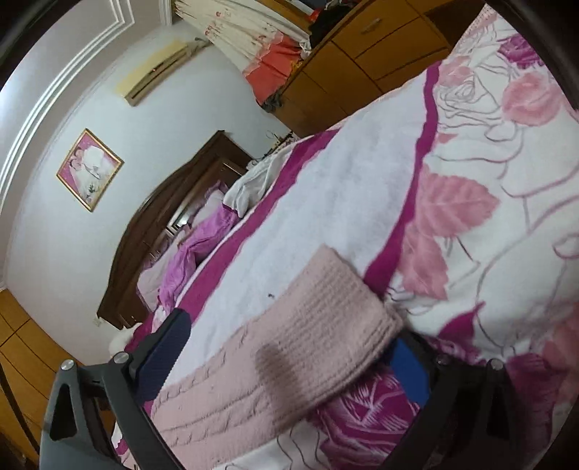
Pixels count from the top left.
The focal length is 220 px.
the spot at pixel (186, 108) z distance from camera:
1.58 m
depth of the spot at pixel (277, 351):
0.11 m
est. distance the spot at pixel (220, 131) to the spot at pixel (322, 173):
1.84 m
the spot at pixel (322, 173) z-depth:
0.21 m
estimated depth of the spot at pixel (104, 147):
1.40 m
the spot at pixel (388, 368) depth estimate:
0.07 m
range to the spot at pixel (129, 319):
1.61 m
